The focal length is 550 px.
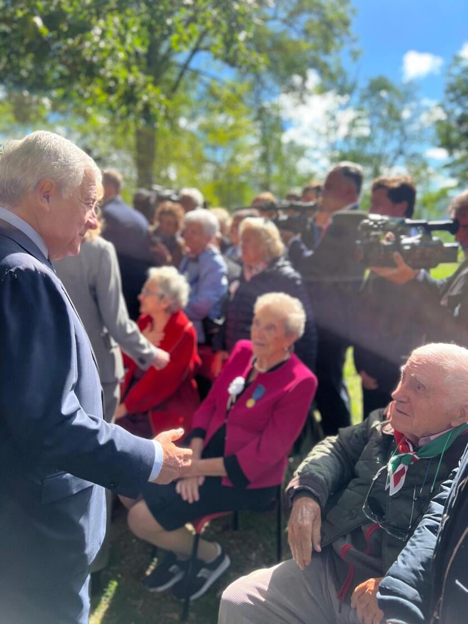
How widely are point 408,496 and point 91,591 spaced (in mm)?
1841

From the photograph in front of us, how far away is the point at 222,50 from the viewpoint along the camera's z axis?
8.42 metres

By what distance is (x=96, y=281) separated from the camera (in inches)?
117

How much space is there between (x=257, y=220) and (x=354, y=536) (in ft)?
7.88

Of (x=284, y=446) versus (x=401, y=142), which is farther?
(x=401, y=142)

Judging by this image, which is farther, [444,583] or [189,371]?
[189,371]

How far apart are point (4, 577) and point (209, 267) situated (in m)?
3.02

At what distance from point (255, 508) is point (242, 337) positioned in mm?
1243

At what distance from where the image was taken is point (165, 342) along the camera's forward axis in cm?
353

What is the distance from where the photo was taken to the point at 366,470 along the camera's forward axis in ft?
6.79

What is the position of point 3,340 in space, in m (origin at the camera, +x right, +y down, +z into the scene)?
(-0.60, 0.07, 1.42)

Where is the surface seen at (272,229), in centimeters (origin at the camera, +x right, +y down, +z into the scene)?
(27, -59, 388)

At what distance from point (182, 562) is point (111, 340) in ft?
4.16

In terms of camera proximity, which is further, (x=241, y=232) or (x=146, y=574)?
(x=241, y=232)

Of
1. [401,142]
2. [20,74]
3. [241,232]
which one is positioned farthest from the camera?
[401,142]

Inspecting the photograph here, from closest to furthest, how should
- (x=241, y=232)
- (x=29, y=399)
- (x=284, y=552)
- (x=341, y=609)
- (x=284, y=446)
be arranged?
(x=29, y=399)
(x=341, y=609)
(x=284, y=446)
(x=284, y=552)
(x=241, y=232)

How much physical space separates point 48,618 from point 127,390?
211 centimetres

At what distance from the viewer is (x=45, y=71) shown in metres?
7.72

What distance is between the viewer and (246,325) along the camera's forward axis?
377 centimetres

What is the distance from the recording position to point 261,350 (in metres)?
2.91

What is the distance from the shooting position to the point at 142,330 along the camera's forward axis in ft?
12.3

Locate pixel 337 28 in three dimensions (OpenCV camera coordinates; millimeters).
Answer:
(3345, -9119, 17641)

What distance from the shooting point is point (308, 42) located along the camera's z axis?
17547 mm
